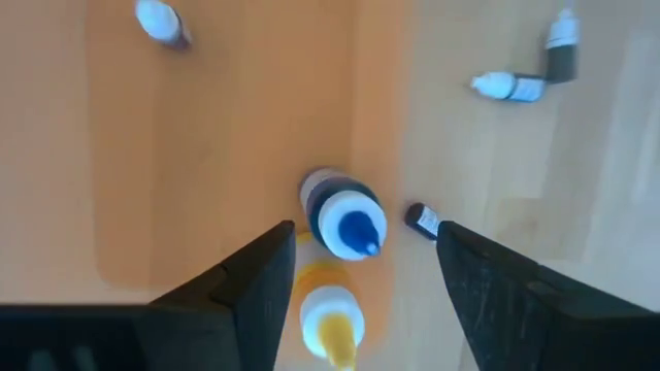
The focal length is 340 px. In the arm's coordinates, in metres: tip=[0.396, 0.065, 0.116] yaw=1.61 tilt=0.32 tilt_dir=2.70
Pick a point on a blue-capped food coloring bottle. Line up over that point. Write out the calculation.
Blue-capped food coloring bottle: at (348, 220)
Where the gripper would land: (350, 229)
Offset right in the image ≈ -0.001 m
Offset up in the image ≈ 0.003 m
Image right, in the arm's axes = (cos(yaw), sin(yaw)) = (cos(1.61), sin(1.61)) = (-0.039, 0.999)
Image up, in the arm's axes = (-sin(yaw), cos(yaw)) = (-0.999, -0.039)
Move = offset right × image right + offset up × image up = -0.001 × (-0.039, 0.999) + 0.003 × (-0.999, -0.039) = (-0.003, -0.001) m
New position = tip + move = (0.396, 0.065) + (-0.003, -0.001) = (0.393, 0.064) m
Length of the move = √((-0.003)² + (-0.001)²) = 0.003 m
Already lined up (within 0.02 m)? 0.003 < 0.02, so yes
